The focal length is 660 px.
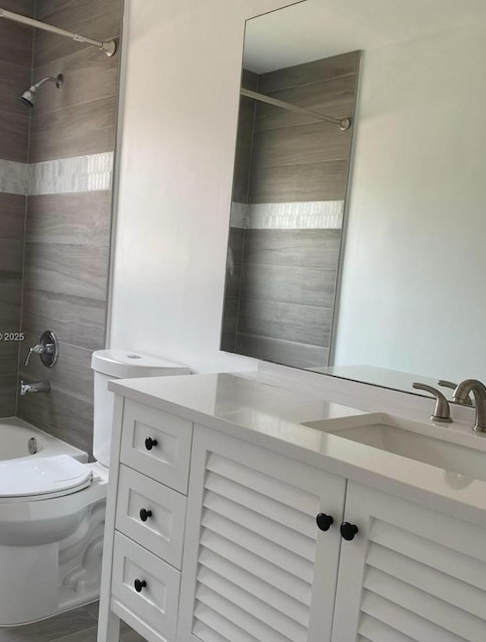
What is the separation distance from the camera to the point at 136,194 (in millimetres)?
2565

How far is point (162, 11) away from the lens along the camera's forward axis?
2.43 meters

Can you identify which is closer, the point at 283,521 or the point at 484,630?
the point at 484,630

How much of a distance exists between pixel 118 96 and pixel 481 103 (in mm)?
1590

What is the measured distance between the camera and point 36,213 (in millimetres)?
3184

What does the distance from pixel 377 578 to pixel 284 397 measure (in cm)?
65

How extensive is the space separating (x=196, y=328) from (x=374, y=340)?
752 millimetres

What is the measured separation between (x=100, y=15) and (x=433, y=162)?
1.77 m

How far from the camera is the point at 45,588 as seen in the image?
6.99 feet

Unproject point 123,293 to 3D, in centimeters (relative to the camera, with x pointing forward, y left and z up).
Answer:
(263, 48, 11)

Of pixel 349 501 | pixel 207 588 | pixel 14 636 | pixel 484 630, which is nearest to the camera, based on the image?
pixel 484 630

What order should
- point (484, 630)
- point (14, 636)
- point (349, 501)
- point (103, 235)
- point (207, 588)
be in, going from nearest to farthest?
point (484, 630) → point (349, 501) → point (207, 588) → point (14, 636) → point (103, 235)

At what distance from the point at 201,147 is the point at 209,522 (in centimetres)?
134

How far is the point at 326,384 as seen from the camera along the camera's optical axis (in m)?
1.84

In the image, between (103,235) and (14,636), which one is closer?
(14,636)

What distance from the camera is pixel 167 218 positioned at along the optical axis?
2411 mm

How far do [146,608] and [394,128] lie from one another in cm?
133

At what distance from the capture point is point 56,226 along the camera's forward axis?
3.02m

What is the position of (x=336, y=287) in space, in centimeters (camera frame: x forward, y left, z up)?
(183, -26, 9)

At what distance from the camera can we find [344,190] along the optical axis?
181 centimetres

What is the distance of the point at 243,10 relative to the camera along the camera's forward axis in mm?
2113

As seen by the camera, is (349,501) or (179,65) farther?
(179,65)

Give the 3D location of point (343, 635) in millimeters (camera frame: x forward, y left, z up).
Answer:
(1120, -171, -537)
